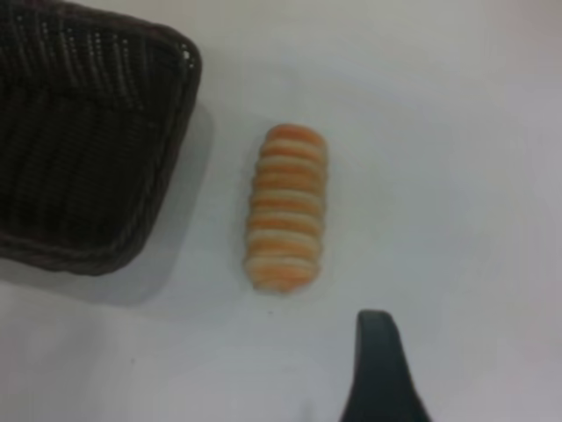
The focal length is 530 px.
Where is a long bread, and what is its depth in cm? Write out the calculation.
Pixel: (285, 218)
Edge pixels: (279, 292), (295, 125)
Apparent span = √((295 − 279)² + (292 − 125)²) = 168 px
Actual span ≈ 14.1 cm
Depth = focal length × actual span / apparent span = 530 × 14.1 / 168 = 44.5 cm
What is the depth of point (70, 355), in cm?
40.3
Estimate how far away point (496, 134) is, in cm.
50.6
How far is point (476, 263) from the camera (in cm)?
45.4
